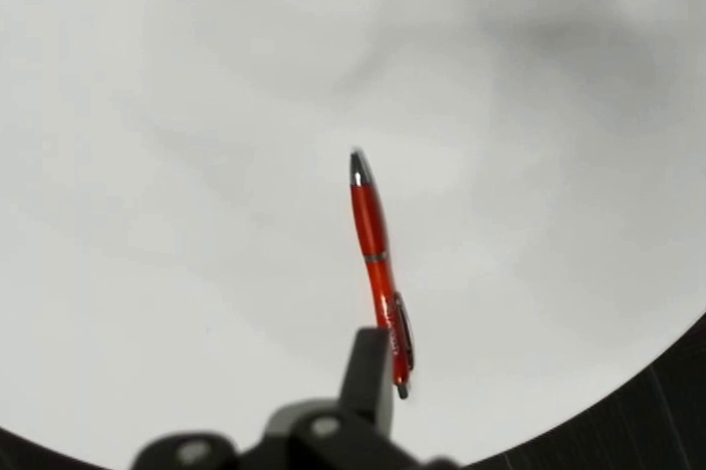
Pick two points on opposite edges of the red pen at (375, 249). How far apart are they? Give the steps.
True span ~ 13.6 cm
Edges: (352, 149), (408, 388)
Span in pixels = sqrt((408 - 352)**2 + (388 - 149)**2) = 245 px
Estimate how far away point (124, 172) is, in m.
0.38
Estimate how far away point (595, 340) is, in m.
0.40
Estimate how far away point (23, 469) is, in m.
1.41
